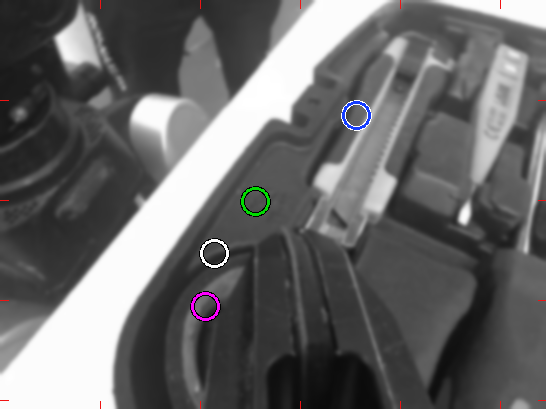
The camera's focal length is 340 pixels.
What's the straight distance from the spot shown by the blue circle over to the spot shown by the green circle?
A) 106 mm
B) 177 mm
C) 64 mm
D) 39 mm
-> C)
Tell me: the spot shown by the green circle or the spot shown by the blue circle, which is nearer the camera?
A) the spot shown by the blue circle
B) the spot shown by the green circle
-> B)
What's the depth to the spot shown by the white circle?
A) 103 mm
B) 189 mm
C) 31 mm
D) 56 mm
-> A)
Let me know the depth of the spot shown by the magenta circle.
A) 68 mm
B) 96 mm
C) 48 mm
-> B)
